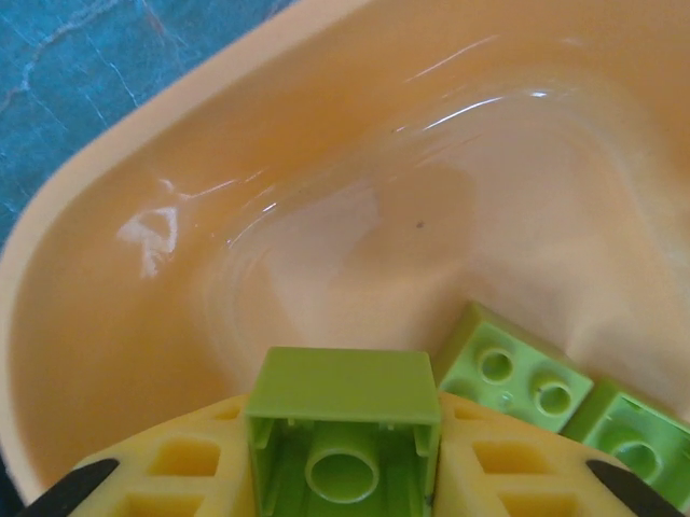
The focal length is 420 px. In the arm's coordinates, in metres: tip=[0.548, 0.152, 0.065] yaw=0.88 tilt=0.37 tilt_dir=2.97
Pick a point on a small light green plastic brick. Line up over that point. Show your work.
Small light green plastic brick: at (364, 401)
Going straight down, the gripper lands at: (351, 413)
Gap right in the image ≈ 0.006 m
Gap up in the image ≈ 0.014 m
Image right, in the arm's axes = (cos(yaw), sin(yaw)) = (cos(0.88), sin(0.88)) = (0.637, 0.771)
Image up, in the arm's axes = (-sin(yaw), cos(yaw)) = (-0.771, 0.637)
Move = gap right × image right + gap up × image up = 0.006 × (0.637, 0.771) + 0.014 × (-0.771, 0.637) = (-0.007, 0.014) m
New position = tip + move = (0.548, 0.152) + (-0.007, 0.014) = (0.541, 0.166) m
Distance to move = √((-0.007)² + 0.014²) = 0.016 m
Already lined up (within 0.02 m)? 0.016 < 0.02, so yes
